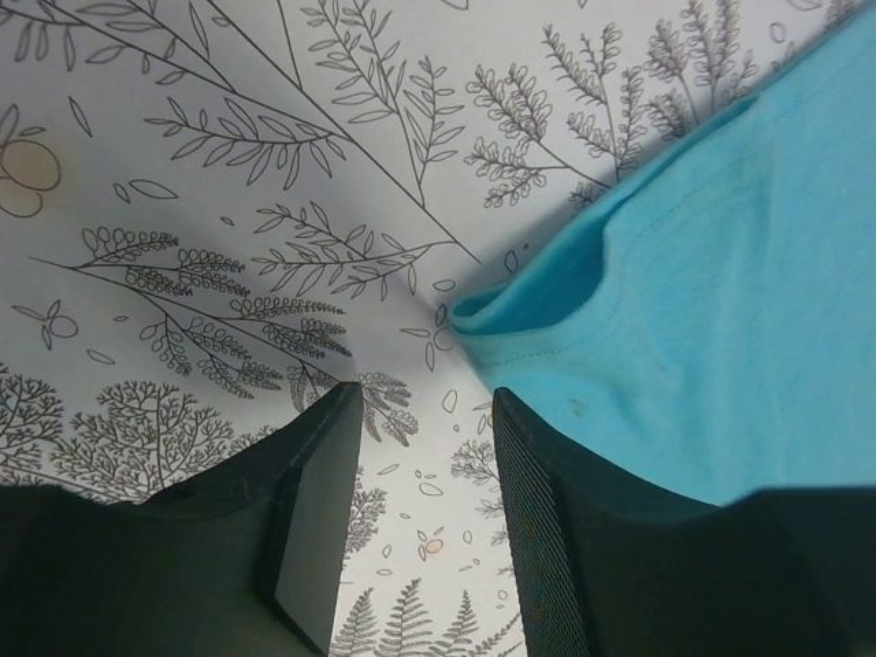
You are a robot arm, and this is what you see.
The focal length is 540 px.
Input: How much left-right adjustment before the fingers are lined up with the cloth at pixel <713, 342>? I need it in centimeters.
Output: Right by 10.2 centimeters
